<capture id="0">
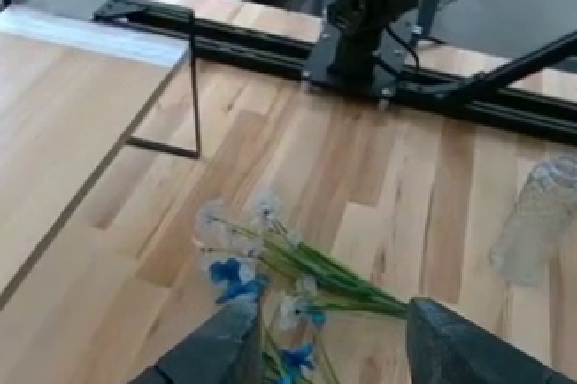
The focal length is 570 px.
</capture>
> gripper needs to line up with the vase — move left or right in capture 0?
right
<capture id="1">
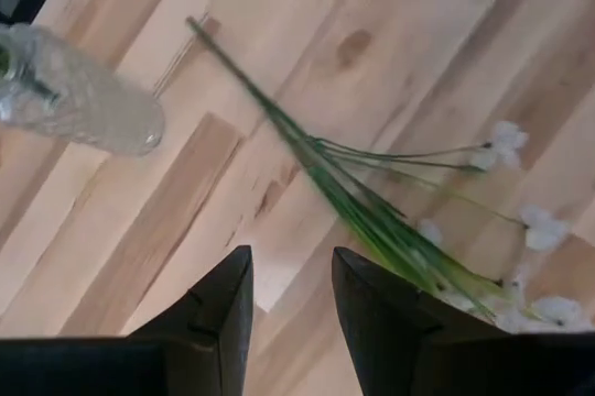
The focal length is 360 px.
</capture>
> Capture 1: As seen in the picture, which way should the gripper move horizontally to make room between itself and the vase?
right
